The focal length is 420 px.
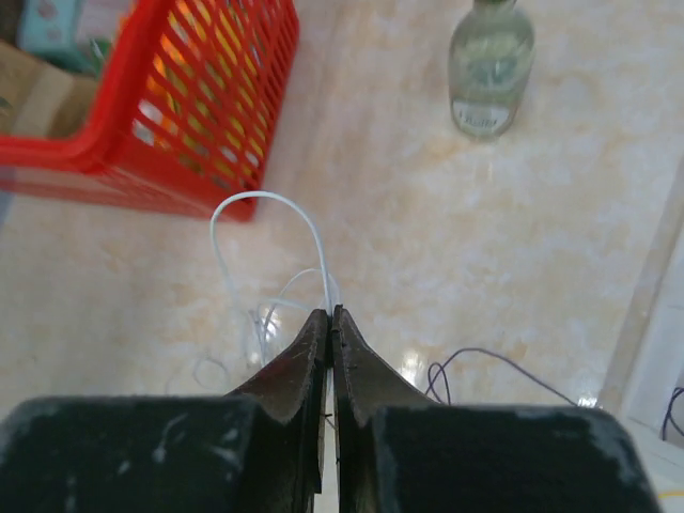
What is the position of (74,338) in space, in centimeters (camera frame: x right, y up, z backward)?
(-32.3, -9.4, -50.0)

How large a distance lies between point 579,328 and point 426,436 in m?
0.382

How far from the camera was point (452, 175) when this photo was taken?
16.42 inches

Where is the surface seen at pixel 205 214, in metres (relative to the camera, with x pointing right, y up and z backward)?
(-0.140, 0.047, -0.432)

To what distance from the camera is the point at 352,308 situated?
415 mm

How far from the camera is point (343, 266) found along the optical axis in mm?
427

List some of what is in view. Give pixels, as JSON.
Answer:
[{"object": "white strand", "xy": [257, 196]}, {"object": "glass bottle", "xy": [491, 64]}]

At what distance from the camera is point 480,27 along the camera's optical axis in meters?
0.291

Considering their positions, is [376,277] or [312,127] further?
[312,127]

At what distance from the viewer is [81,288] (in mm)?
514

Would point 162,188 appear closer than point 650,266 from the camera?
Yes

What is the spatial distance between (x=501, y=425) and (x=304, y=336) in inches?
3.30

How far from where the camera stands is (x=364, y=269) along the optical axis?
42.0cm

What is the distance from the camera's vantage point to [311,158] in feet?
1.526

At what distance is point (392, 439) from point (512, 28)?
334mm

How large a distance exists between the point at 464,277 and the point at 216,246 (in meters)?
0.268

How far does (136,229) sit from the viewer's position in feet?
1.676

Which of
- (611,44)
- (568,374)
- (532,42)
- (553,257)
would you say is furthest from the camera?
(611,44)
